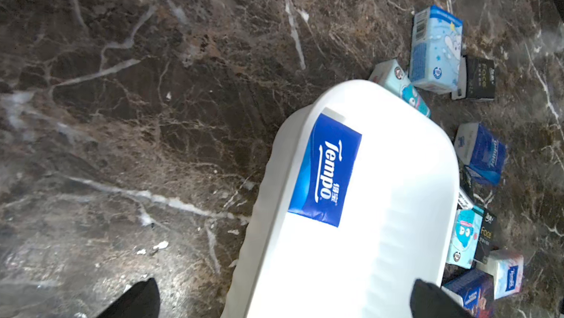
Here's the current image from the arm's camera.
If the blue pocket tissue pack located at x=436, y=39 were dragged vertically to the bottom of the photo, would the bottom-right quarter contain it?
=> Yes.
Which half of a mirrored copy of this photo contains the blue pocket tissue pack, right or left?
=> Left.
